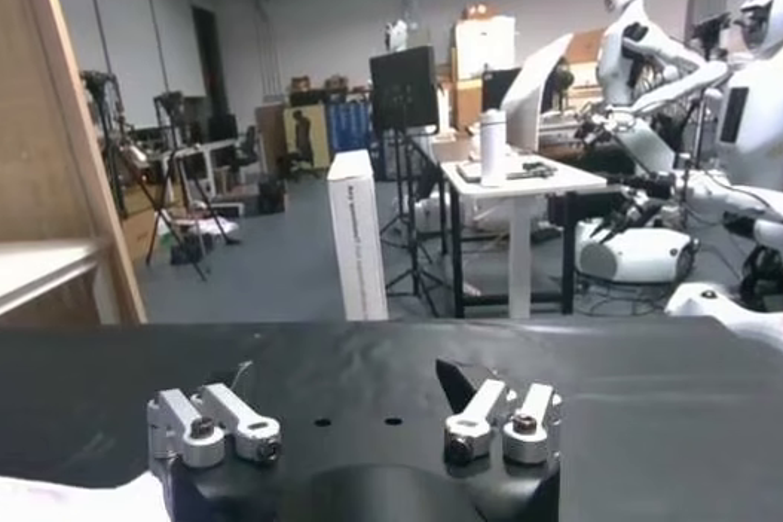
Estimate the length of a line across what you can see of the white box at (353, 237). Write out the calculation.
True size: about 10.5 cm
Opposite edges: (336, 240), (377, 234)
Size in pixels = sqrt((377 - 336)^2 + (240 - 234)^2) = 41 px
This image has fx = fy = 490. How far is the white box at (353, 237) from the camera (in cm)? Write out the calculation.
Depth = focal length * true size / size in pixels = 490 * 10.5 / 41 = 125.5 cm
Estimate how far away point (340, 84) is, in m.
7.20
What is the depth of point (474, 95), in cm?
469.6
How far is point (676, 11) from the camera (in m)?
7.29
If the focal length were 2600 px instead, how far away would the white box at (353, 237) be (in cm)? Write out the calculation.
Depth = focal length * true size / size in pixels = 2600 * 10.5 / 41 = 665.9 cm
